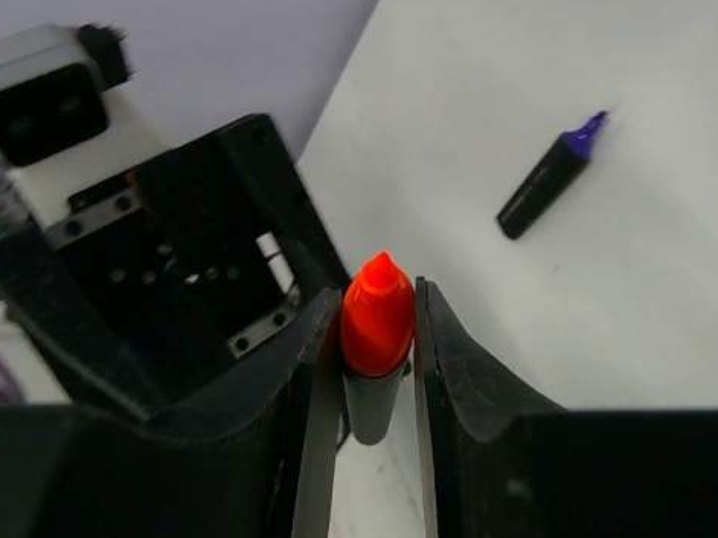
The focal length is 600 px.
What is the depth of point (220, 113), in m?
0.708
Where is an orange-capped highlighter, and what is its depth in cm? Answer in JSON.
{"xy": [378, 301], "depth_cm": 12.0}
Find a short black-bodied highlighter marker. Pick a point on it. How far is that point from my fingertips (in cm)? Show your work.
Where the fingertips would meet: pixel (379, 296), depth ≈ 14.9 cm
Short black-bodied highlighter marker: pixel (569, 156), depth ≈ 35.4 cm
Ahead = object depth - fingertip depth = 35.4 - 14.9 = 20.5 cm
Right of the fingertips ≈ 10.4 cm
Down from the fingertips ≈ -5.6 cm
Total distance = sqrt(ahead^2 + right^2 + down^2) = sqrt(20.5^2 + 10.4^2 + (-5.6)^2) = 23.7 cm
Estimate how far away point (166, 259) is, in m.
0.249
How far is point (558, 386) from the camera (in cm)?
33.6
